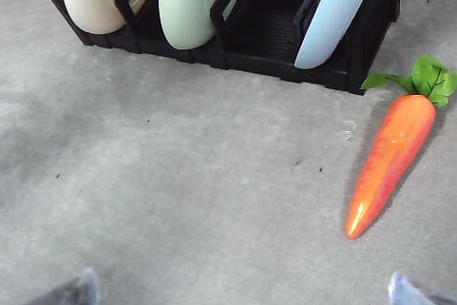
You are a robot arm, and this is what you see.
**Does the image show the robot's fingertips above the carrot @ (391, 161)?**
No.

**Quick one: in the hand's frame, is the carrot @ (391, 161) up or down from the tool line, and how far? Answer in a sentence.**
The up/down offset of the carrot @ (391, 161) from the tool axis, in gripper coordinates, is 1.1 inches down.

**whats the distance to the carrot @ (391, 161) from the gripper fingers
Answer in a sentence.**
The fingertips are 10.6 inches from the carrot @ (391, 161).

